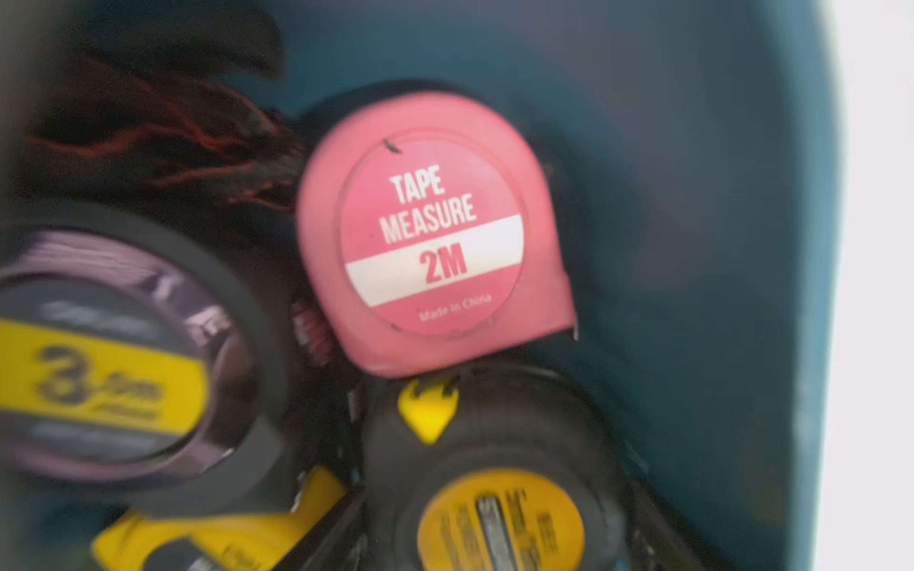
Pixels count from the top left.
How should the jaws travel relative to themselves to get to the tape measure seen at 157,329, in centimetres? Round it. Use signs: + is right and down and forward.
(-5, -6, -2)

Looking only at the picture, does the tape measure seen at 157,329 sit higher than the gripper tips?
yes

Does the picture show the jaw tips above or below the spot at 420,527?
above

